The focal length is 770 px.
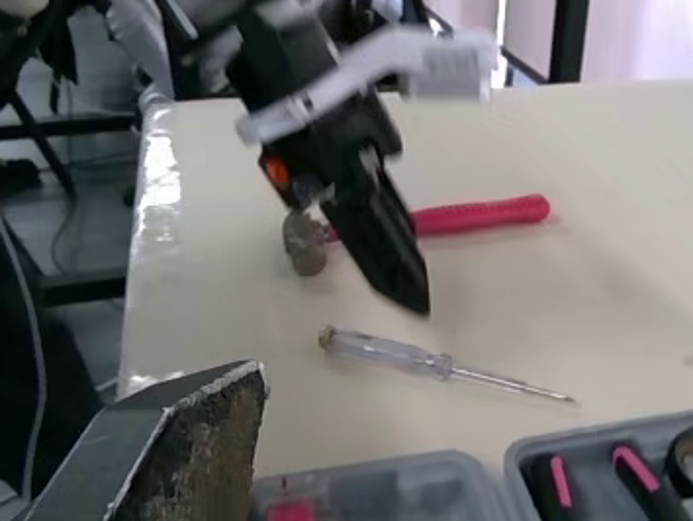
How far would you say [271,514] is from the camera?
28.5 centimetres

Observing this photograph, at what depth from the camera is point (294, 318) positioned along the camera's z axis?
0.423 m

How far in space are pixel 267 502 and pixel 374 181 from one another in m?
0.148

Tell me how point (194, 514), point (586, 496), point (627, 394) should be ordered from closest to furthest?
point (194, 514) < point (586, 496) < point (627, 394)

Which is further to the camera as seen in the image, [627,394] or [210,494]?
[627,394]

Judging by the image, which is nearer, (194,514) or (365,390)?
(194,514)

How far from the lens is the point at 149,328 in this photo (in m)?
0.426

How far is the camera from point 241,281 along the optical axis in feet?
1.514

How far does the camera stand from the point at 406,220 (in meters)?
0.375

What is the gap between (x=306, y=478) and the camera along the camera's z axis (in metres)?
0.295

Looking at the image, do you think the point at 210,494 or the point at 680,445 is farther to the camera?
the point at 680,445

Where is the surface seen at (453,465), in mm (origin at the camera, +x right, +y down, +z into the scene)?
(42, 81, 295)

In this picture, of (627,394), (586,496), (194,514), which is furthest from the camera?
(627,394)

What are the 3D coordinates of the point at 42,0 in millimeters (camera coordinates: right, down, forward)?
(-124, -106, 348)

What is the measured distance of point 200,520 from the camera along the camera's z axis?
0.077 meters

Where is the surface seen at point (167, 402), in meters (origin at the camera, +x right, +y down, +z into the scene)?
(-0.017, 0.014, 0.077)

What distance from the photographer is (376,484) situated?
0.295 meters

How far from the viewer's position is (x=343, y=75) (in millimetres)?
329

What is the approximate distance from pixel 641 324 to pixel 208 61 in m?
0.254

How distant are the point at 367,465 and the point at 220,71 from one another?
175 millimetres

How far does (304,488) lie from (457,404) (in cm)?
9.2

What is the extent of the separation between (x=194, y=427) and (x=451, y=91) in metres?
0.278

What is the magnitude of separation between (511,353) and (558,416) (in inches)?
2.03
